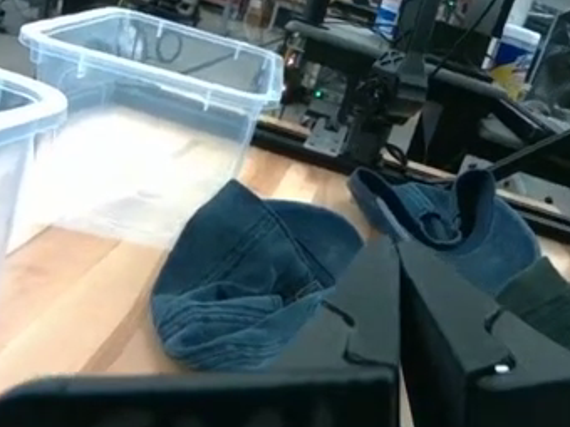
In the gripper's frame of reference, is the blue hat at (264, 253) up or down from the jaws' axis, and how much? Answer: Move 14.7 cm down.
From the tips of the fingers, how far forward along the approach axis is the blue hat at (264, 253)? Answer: 27.2 cm from the fingertips.
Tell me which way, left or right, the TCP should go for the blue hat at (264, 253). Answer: Left, that's it.
